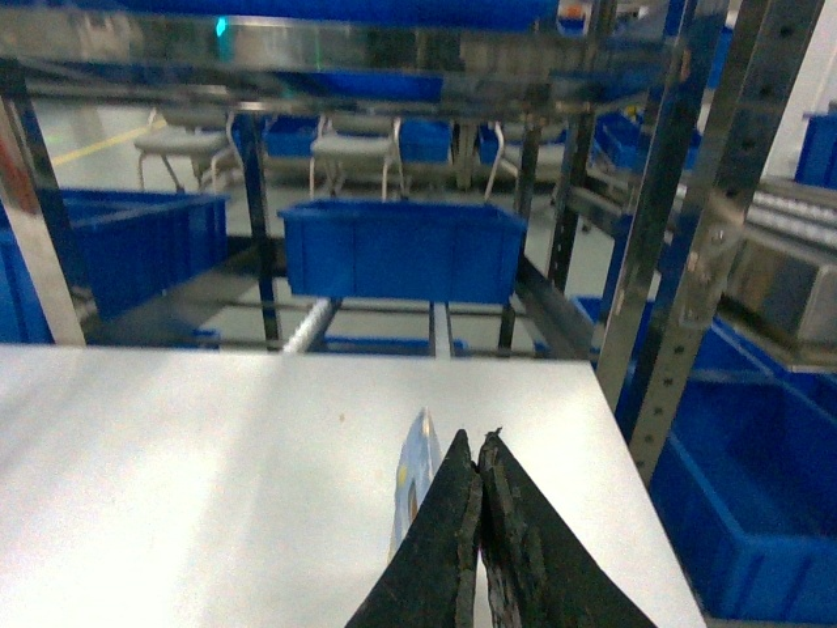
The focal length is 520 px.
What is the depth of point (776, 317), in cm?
50.5
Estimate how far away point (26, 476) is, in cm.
44.9
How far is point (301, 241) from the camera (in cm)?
100.8
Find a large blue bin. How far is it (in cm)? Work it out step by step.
Pixel: (434, 234)
Edges: (287, 246), (517, 255)
Span in pixels = sqrt((517 - 287)**2 + (255 - 246)**2) = 230 px
Real span ~ 44.6 cm
Depth = focal length * real span / span in pixels = 520 * 44.6 / 230 = 100.8 cm
